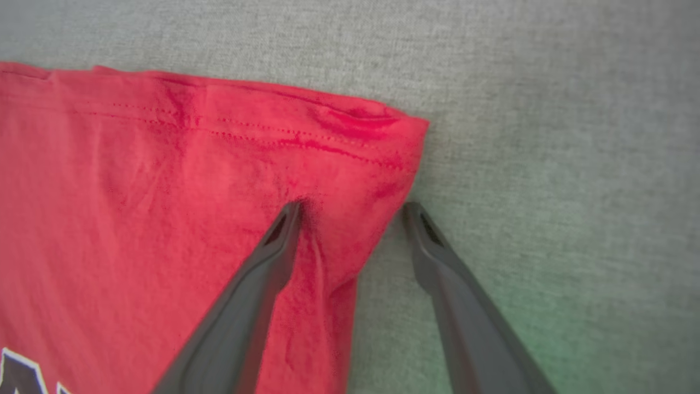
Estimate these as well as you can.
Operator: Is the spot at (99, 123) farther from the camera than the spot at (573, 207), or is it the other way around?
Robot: the spot at (99, 123)
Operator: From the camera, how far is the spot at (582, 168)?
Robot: 8.8 centimeters
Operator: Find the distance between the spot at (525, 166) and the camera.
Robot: 9.2 centimeters
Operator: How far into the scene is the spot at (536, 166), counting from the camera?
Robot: 9.1 centimeters
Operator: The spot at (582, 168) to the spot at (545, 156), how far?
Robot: 1.2 centimeters
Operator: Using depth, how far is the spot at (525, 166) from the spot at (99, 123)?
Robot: 22.9 centimeters
